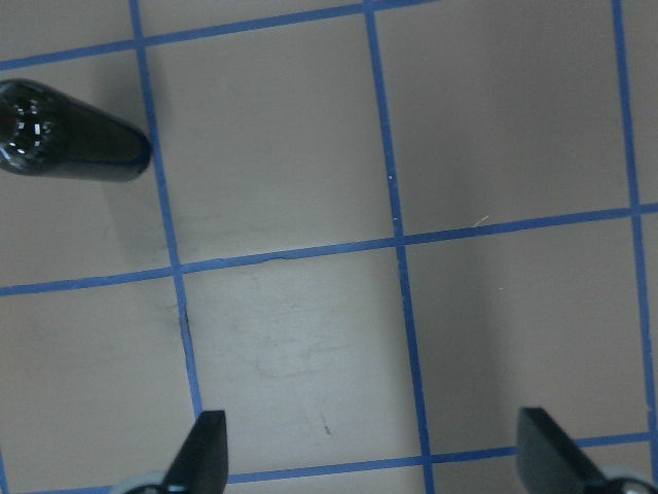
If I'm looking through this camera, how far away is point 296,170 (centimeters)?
49.7 cm.
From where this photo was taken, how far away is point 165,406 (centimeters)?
52.4 cm.
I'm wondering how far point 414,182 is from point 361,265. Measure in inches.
4.0 in.
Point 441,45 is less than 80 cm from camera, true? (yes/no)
Yes.
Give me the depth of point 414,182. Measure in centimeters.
49.2 cm.
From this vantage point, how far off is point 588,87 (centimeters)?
47.5 cm.
